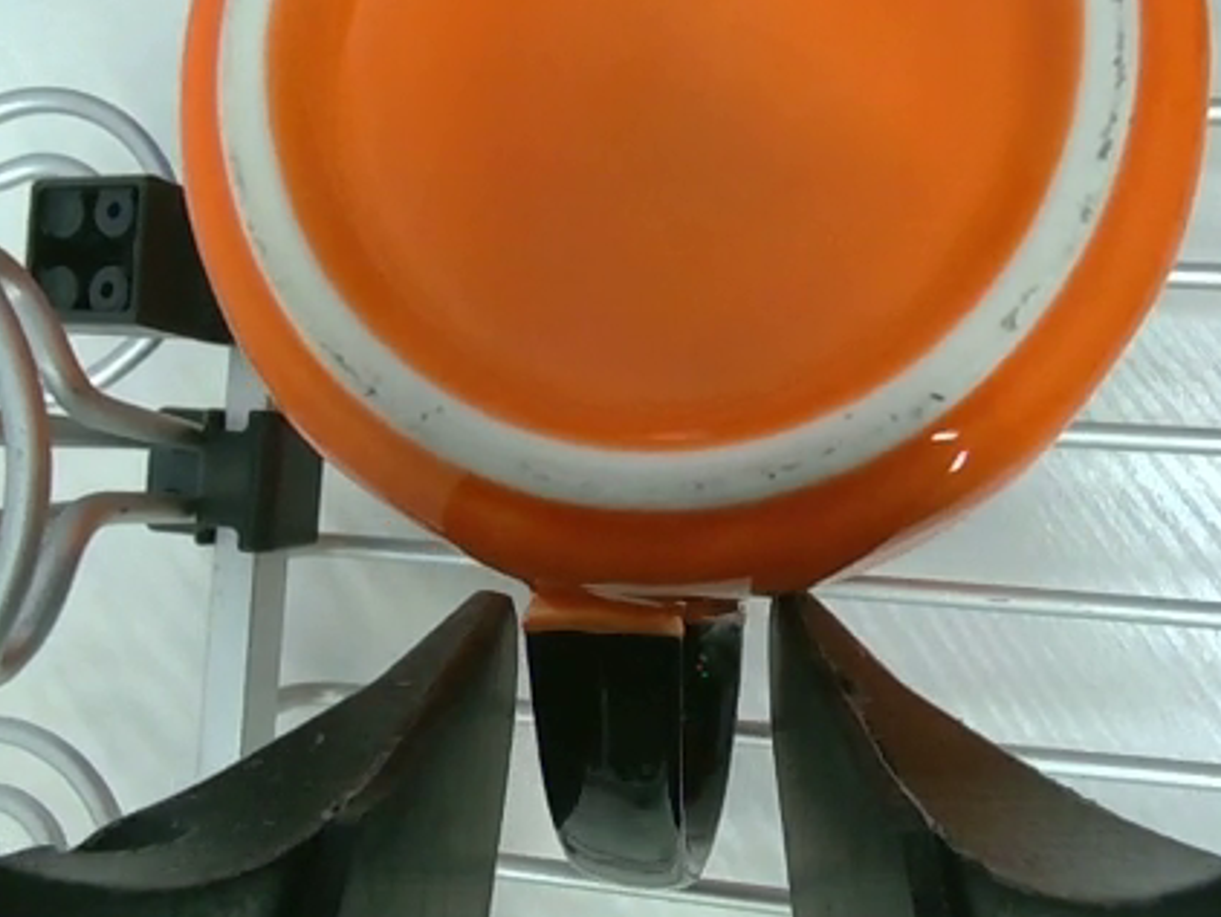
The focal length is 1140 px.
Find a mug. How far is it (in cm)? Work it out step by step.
Location: (698, 134)
Endpoints: (230, 321), (1138, 321)
Apparent size = 1138 - 230 = 908 px
Actual size ≈ 7.6 cm
Distance from the camera = focal length · actual size / apparent size = 1140 · 7.6 / 908 = 9.5 cm
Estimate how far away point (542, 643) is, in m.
0.104
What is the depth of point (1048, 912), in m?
0.046
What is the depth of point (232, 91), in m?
0.096
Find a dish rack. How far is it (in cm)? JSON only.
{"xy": [930, 611], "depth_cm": 20.1}
